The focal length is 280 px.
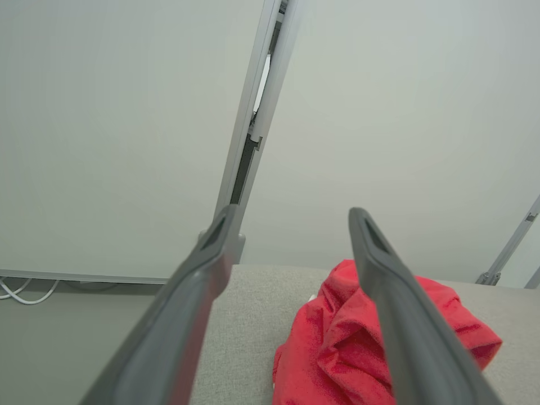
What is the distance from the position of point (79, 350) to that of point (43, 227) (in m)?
0.275

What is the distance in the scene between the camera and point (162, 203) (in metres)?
0.656

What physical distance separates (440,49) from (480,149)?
0.343m

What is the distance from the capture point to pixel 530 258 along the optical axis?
919mm

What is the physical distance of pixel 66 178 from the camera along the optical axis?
0.589 metres

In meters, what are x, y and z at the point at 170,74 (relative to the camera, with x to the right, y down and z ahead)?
(-0.191, -0.246, 0.542)

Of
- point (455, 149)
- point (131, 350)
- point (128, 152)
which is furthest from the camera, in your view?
point (455, 149)

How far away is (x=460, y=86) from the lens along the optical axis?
657 millimetres

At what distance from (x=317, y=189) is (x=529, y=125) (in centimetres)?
70.8

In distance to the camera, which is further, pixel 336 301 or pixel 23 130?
pixel 23 130

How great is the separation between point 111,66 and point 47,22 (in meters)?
0.111

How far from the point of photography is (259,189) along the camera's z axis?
0.691 metres

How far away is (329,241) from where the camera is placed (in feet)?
2.656

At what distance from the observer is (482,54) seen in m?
0.627

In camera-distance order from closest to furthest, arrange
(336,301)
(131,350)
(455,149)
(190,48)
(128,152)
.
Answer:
(131,350) → (336,301) → (190,48) → (128,152) → (455,149)

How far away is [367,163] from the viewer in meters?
0.710

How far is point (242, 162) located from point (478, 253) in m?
0.979

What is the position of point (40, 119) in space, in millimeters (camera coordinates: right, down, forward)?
(-424, -154, 532)

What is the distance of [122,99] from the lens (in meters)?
0.545

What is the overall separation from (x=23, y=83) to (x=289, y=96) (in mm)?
486

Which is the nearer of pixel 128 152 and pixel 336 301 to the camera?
pixel 336 301

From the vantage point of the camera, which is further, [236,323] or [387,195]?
[387,195]

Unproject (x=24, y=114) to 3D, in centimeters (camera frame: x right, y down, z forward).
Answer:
(-44.8, -16.1, 52.3)
